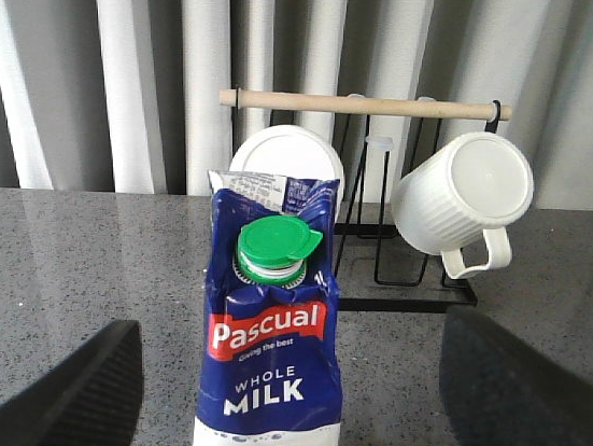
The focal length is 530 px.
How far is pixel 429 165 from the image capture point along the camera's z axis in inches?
16.15

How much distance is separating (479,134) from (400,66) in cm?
19.1

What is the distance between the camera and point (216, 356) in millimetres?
212

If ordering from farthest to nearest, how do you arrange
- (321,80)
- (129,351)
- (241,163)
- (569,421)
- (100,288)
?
(321,80) > (100,288) > (241,163) > (129,351) > (569,421)

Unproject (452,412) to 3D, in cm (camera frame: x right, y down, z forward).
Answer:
(3.0, 3.6, 10.2)

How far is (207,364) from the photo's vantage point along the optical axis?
0.22 meters

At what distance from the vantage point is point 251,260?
212 mm

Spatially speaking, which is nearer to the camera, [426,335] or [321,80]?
[426,335]

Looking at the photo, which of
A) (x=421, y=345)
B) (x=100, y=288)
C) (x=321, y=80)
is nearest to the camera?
(x=421, y=345)

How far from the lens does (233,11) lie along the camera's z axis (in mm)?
513

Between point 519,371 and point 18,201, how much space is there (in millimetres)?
618

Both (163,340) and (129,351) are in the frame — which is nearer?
(129,351)

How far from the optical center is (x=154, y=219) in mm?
584

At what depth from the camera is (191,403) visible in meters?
0.38

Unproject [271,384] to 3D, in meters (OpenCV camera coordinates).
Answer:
(-0.011, 0.069, 0.229)

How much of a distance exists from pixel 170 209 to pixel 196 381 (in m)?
0.26

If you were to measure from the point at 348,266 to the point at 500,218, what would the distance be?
0.595 feet

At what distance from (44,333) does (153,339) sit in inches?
3.36

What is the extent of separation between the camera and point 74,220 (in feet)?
1.87

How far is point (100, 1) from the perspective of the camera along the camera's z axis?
0.51 meters

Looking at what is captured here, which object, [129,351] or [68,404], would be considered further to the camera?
[129,351]

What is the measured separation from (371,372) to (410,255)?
171mm

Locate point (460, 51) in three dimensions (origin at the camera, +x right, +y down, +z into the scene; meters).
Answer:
(0.184, -0.193, 0.590)
